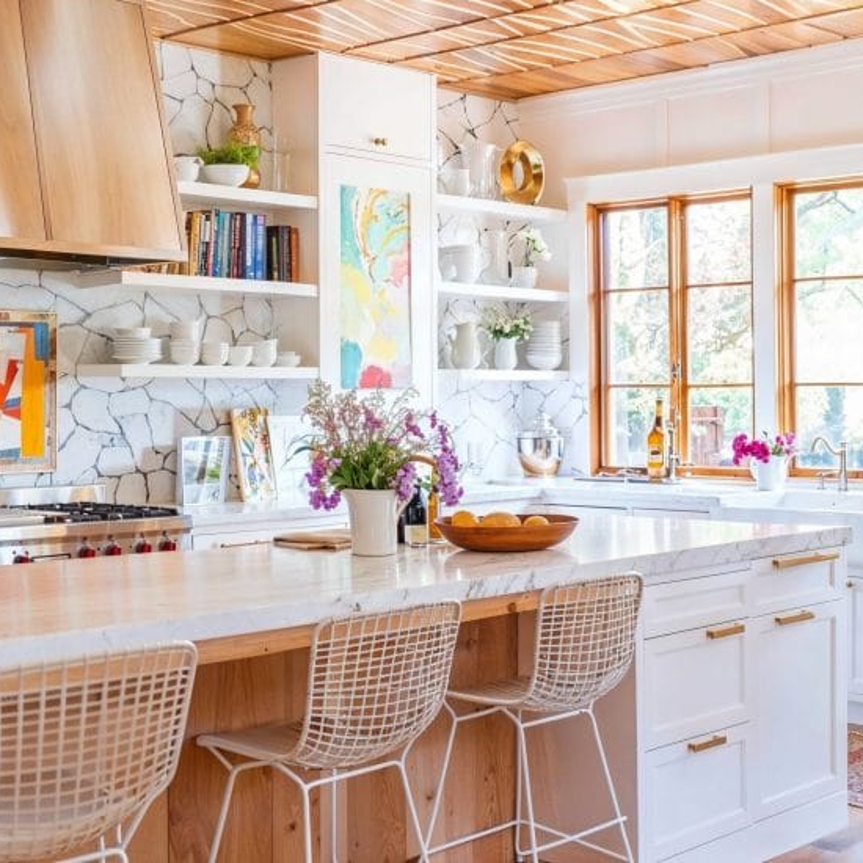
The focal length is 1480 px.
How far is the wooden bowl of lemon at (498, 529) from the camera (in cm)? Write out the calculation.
Endpoints: (437, 526), (574, 530)
Actual size ~ 34.7 cm
Apparent size = sqrt((574 - 437)**2 + (530 - 526)**2) = 137 px
Depth = focal length * actual size / apparent size = 1480 * 34.7 / 137 = 374.9 cm
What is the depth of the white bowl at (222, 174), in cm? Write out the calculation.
Endpoints: (200, 174), (250, 175)
Actual size ~ 19.4 cm
Apparent size = sqrt((250 - 200)**2 + (175 - 174)**2) = 50 px
Depth = focal length * actual size / apparent size = 1480 * 19.4 / 50 = 574.2 cm
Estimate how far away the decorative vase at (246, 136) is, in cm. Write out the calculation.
Endpoints: (236, 103), (256, 187)
Actual size ~ 34.7 cm
Apparent size = sqrt((256 - 236)**2 + (187 - 103)**2) = 86 px
Depth = focal length * actual size / apparent size = 1480 * 34.7 / 86 = 597.2 cm
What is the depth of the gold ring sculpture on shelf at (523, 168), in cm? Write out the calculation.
Endpoints: (521, 140), (521, 204)
Actual size ~ 30.4 cm
Apparent size = 204 - 140 = 64 px
Depth = focal length * actual size / apparent size = 1480 * 30.4 / 64 = 703.0 cm
